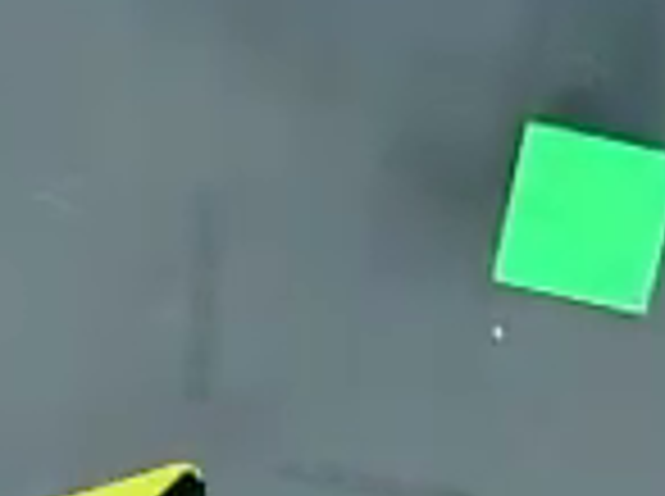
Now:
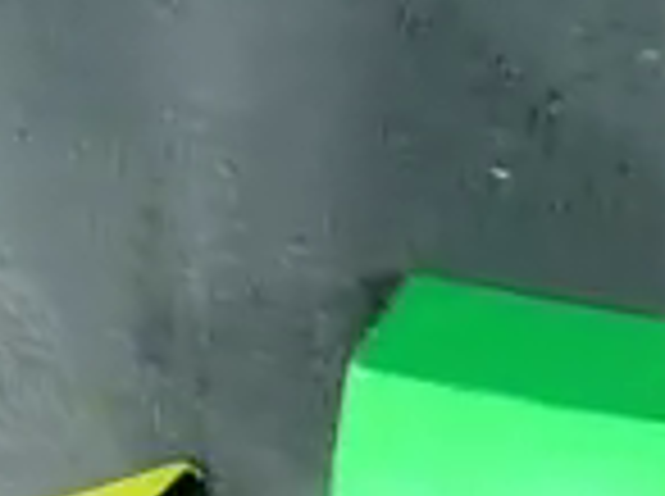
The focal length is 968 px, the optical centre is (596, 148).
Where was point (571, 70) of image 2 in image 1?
[621, 25]
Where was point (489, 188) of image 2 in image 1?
[578, 83]
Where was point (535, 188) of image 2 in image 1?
[601, 84]
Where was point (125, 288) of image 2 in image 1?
[372, 136]
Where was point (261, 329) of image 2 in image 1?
[451, 157]
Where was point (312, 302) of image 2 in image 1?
[480, 142]
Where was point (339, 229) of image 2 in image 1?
[499, 103]
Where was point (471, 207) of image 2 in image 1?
[568, 92]
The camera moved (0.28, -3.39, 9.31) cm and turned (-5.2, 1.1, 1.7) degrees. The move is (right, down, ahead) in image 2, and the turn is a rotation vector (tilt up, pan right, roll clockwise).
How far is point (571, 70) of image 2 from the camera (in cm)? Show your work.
In image 1: (621, 25)
Lens distortion: small
With the camera's turn undone = (621, 25) rotated by (5.2, -1.1, -1.7) degrees = (598, -66)
Shift in y = -66 - 70 = -136 px
Pixels from centre = -66 - 148 = -214 px
Depth = (focal length * move down - pixels from centre * move ahead) / shift = (968 * (-3.39) - (-214) * 9.31) / (-136) = (-3281.52 - (-1992.34)) / (-136) = -1289.18 / (-136) = 9.5 cm
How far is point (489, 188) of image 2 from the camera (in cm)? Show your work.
In image 1: (578, 83)
Lens distortion: small
With the camera's turn undone = (578, 83) rotated by (5.2, -1.1, -1.7) degrees = (556, -5)
Shift in y = -5 - 188 = -193 px
Pixels from centre = -5 - 148 = -153 px
Depth = (focal length * move down - pixels from centre * move ahead) / shift = (968 * (-3.39) - (-153) * 9.31) / (-193) = (-3281.52 - (-1424.43)) / (-193) = -1857.09 / (-193) = 9.6 cm
